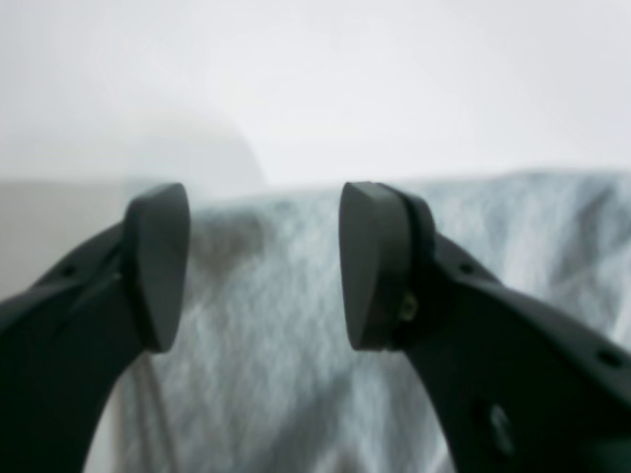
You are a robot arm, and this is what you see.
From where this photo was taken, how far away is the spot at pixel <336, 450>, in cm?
15
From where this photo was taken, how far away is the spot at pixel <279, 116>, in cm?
15
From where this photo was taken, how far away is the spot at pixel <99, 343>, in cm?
8
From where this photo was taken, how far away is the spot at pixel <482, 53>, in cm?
17
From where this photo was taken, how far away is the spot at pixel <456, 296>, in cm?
8
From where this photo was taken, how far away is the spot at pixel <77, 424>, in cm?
7
